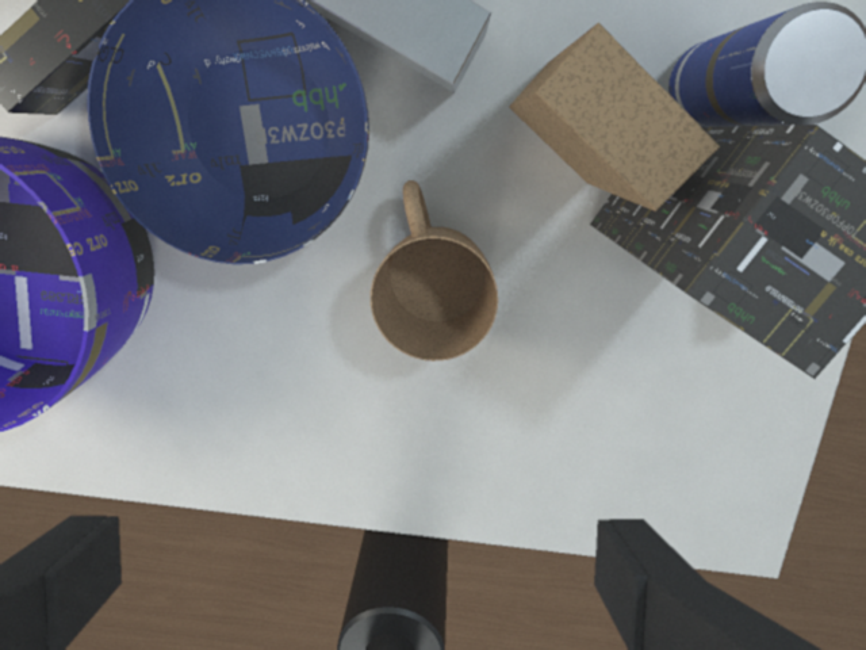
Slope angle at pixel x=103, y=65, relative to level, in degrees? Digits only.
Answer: 87
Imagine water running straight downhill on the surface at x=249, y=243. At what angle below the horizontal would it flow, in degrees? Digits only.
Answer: 64
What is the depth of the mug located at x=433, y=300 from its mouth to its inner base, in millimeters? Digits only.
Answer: 71
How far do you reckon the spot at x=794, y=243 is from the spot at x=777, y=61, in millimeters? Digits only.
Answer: 100
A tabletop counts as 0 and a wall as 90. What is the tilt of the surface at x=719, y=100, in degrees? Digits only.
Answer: 90
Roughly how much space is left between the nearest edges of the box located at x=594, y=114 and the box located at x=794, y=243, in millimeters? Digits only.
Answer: 12
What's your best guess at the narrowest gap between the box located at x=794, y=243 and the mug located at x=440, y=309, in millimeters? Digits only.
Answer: 72
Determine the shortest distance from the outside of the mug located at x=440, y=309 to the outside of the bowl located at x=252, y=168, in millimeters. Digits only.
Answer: 26
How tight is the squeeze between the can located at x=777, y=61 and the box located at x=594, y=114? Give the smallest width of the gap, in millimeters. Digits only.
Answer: 34
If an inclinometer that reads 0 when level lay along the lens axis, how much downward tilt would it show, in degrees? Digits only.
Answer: 73
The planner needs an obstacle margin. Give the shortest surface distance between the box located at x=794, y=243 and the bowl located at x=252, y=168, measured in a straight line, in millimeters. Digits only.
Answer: 152
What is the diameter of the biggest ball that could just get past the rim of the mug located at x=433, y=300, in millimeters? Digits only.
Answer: 76
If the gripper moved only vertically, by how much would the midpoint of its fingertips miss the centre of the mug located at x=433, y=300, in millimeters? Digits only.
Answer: 17
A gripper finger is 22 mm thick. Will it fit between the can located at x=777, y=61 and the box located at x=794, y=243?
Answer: No
